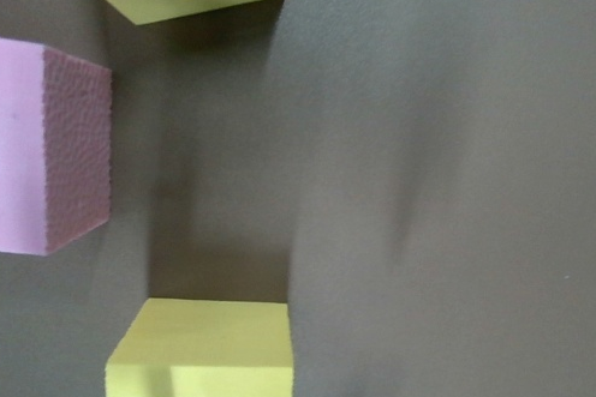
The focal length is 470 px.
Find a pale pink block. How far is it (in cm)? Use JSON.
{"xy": [28, 107], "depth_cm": 12.9}
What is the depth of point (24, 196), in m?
0.134
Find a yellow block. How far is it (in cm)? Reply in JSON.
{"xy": [214, 360], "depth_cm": 15.9}
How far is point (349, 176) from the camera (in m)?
0.205
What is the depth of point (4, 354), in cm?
20.5
